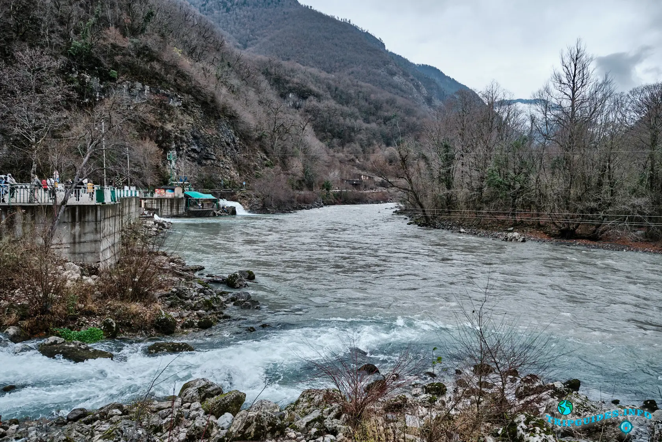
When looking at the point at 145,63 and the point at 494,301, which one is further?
the point at 145,63

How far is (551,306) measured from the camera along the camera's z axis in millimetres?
11336

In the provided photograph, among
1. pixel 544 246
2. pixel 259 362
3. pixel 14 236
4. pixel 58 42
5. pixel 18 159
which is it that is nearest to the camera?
pixel 259 362

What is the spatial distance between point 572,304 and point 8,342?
14.7 meters

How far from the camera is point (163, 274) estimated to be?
1259cm

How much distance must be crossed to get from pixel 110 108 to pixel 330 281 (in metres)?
10.5

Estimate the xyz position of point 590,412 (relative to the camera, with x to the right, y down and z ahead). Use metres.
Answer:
(3.77, 2.77, 5.28)

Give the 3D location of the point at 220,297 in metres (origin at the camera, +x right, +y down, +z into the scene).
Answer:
(-3.50, 2.43, 11.53)

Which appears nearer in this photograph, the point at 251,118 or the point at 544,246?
the point at 544,246

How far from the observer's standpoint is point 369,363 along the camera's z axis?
7320mm

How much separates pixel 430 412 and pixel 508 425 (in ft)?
3.07

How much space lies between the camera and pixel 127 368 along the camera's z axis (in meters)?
6.93

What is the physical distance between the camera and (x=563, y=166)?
27328 millimetres

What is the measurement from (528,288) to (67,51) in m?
66.4

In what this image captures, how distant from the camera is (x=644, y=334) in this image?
9.16 meters

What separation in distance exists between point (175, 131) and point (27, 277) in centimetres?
5527

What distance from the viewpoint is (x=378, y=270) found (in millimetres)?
16609

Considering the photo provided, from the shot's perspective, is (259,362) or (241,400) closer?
(241,400)

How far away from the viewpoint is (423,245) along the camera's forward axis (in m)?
24.4

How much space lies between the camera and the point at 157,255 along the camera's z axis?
1339cm

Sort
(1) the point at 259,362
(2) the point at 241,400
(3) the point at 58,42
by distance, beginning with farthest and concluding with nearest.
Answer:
(3) the point at 58,42 → (1) the point at 259,362 → (2) the point at 241,400

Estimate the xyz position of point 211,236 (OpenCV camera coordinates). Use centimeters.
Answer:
(-904, 118, 2755)

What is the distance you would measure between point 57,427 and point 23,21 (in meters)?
67.7
